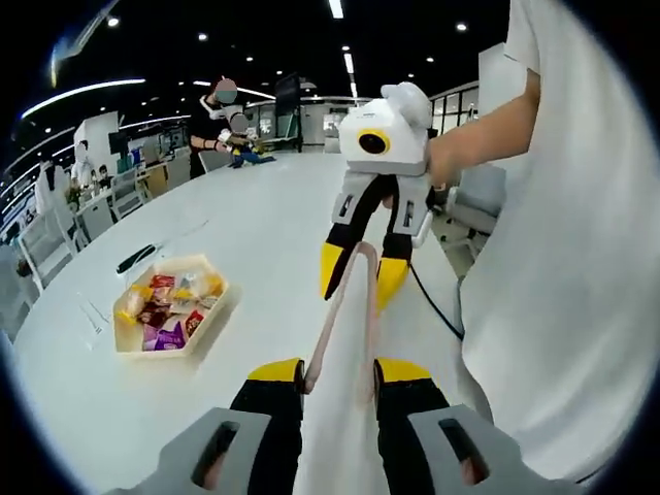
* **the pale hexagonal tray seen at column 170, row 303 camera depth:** 24.0 cm
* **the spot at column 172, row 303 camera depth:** 24.0 cm
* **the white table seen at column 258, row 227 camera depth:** 48.6 cm
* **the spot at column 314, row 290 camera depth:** 31.7 cm
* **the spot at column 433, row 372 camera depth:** 20.1 cm
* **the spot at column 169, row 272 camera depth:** 30.7 cm
